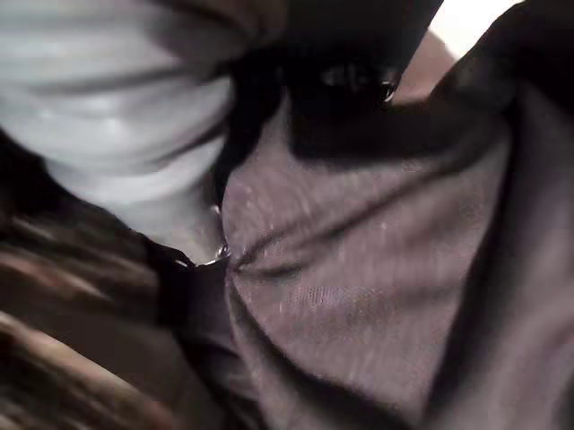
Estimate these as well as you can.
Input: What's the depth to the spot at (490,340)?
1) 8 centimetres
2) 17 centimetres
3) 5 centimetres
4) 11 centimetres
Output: 1)
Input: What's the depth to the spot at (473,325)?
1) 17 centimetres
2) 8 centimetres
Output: 2)
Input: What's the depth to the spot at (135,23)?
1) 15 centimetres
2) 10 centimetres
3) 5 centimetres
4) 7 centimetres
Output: 4)
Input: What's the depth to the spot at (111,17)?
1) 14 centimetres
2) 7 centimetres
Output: 2)
